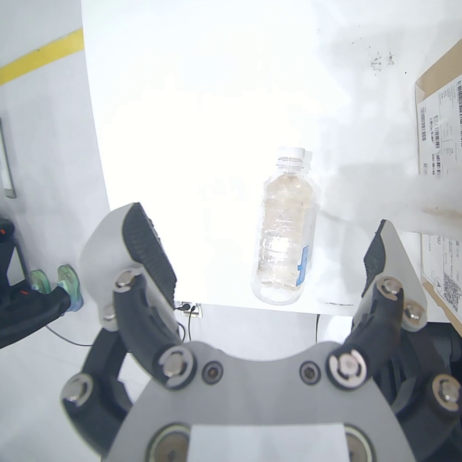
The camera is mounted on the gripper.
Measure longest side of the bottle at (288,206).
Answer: 7 in
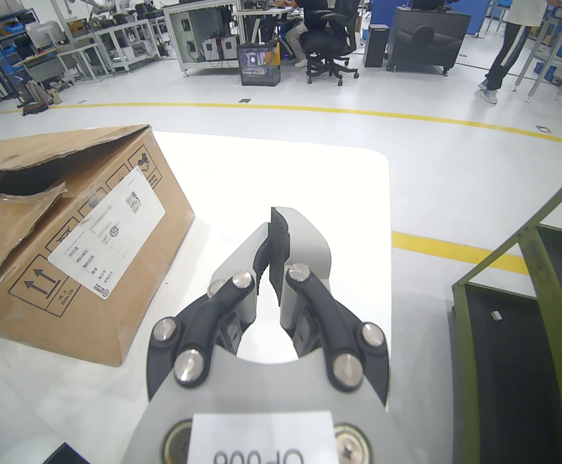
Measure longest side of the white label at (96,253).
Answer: 5 in
